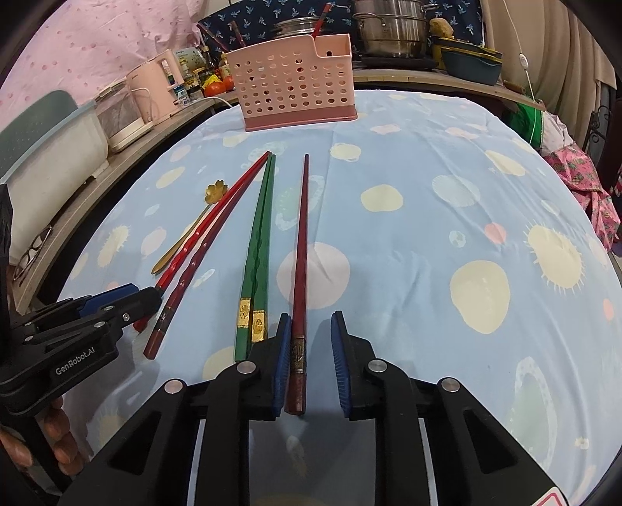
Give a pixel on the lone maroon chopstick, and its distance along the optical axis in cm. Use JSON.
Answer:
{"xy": [301, 249], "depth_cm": 15.8}

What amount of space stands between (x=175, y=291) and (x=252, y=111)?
308 millimetres

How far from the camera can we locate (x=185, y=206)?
0.230 meters

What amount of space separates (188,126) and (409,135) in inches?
21.53

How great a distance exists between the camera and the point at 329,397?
0.327 ft

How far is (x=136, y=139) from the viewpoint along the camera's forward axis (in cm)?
48.1

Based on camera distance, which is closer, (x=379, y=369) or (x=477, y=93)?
(x=379, y=369)

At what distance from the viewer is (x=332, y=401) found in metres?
0.098

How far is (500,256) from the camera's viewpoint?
0.126 meters

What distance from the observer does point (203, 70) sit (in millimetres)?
750

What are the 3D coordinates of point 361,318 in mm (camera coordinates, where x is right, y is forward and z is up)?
(26, 123, -30)

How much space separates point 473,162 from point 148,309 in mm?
319

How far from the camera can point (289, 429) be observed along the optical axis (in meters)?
0.091

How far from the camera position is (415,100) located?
36.6 cm

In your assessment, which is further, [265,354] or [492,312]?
[492,312]

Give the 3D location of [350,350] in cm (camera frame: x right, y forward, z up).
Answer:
(1.4, 8.6, -3.3)

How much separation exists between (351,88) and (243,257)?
0.965 feet

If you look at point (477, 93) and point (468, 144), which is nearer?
point (468, 144)
